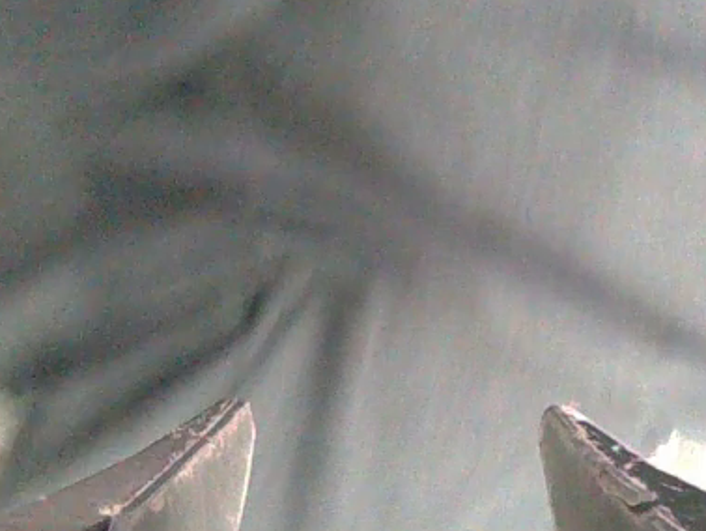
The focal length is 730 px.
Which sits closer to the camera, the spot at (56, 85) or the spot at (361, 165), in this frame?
the spot at (56, 85)
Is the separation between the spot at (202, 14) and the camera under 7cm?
no
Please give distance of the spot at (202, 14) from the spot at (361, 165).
about 4.7cm
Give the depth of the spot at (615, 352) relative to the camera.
about 21.8cm
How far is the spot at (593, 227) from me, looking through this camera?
about 19.7cm
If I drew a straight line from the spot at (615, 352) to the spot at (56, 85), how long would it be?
about 16.7cm
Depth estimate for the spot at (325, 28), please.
about 15.8cm
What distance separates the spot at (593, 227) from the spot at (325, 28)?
about 9.0cm
